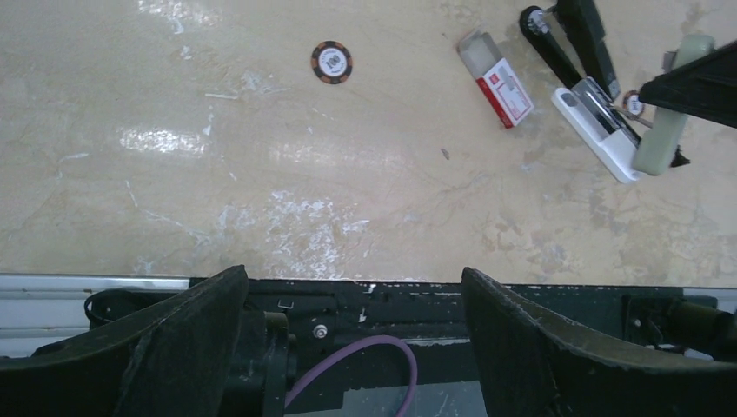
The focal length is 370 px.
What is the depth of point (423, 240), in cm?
40.1
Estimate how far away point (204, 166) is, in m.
0.322
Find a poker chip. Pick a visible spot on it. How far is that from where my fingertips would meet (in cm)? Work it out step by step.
Where the fingertips would meet: at (354, 273), depth ≈ 14.8 cm
Poker chip: at (331, 58), depth ≈ 35.2 cm
Ahead = object depth - fingertip depth = 35.2 - 14.8 = 20.4 cm
Right of the fingertips ≈ -3.3 cm
Down from the fingertips ≈ -16.9 cm
Distance = √(ahead² + right² + down²) = √(20.4² + (-3.3)² + (-16.9)²) = 26.7 cm
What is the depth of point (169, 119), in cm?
31.1
